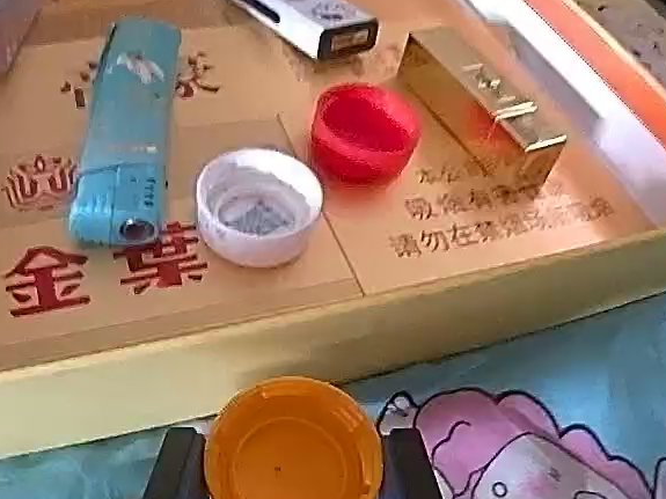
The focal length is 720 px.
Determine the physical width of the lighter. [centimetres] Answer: approx. 2.3 cm
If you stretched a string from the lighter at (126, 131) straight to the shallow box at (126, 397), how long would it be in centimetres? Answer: approx. 7.9 cm
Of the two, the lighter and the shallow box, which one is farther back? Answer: the lighter
